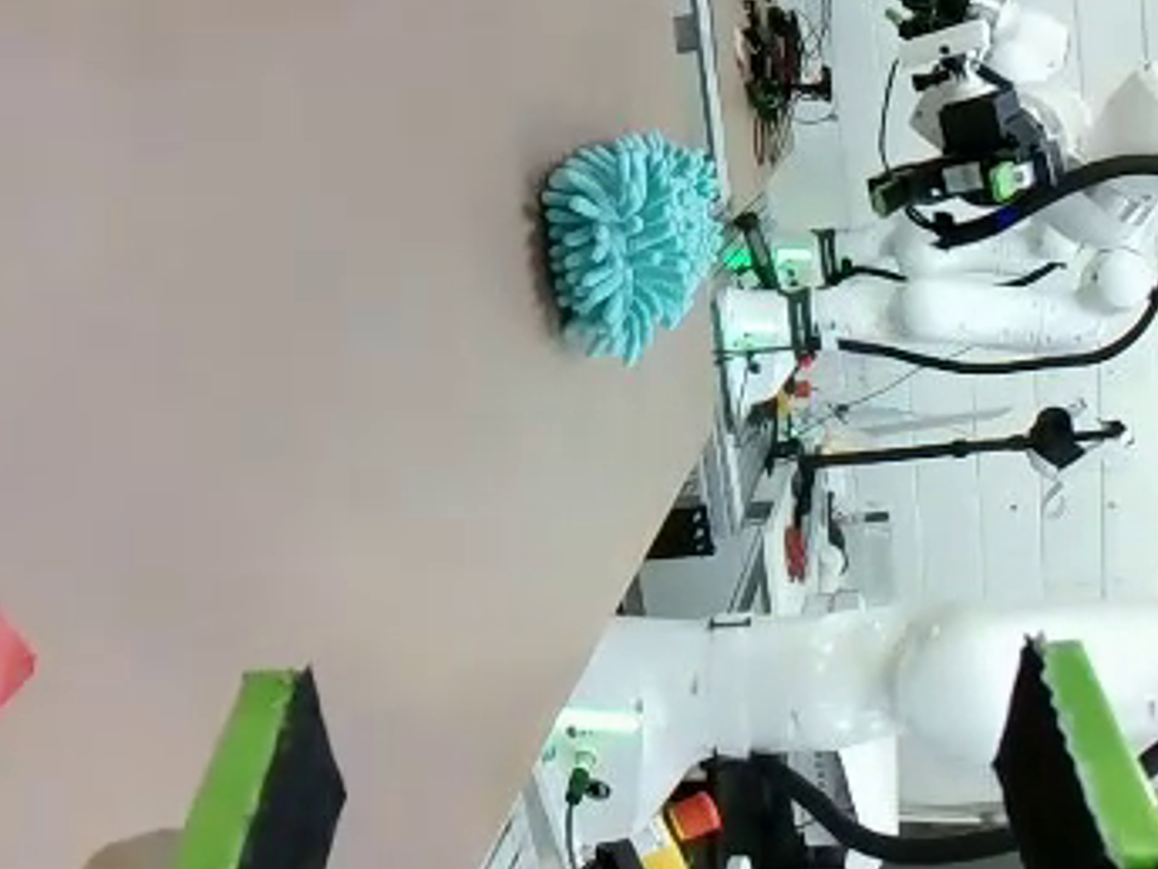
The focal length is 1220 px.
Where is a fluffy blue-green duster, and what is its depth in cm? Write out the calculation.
Location: (627, 207)
Edge pixels: (624, 139), (648, 340)
Apparent span = sqrt((648 - 624)**2 + (340 - 139)**2) = 202 px
Physical span ~ 10.7 cm
Distance = focal length * physical span / apparent span = 1220 * 10.7 / 202 = 64.6 cm
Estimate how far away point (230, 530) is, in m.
0.313
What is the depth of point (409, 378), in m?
0.437
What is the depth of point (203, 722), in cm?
28.8
